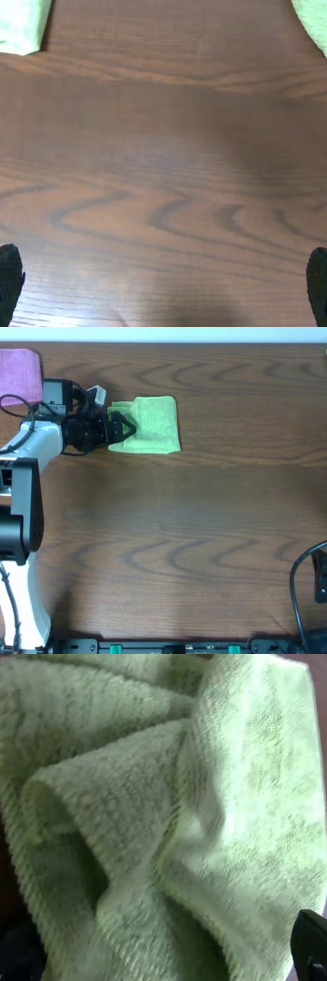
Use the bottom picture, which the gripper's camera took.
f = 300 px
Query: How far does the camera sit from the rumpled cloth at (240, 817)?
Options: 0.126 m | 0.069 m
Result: 0.126 m
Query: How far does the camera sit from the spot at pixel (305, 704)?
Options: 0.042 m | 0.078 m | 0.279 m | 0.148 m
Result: 0.148 m
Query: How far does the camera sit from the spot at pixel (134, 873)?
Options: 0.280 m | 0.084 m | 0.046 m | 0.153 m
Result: 0.084 m
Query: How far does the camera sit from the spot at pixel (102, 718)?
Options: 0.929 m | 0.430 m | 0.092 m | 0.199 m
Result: 0.092 m
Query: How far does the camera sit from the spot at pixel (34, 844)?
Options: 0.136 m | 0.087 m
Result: 0.087 m
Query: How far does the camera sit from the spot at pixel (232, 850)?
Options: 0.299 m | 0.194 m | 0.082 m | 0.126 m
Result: 0.126 m
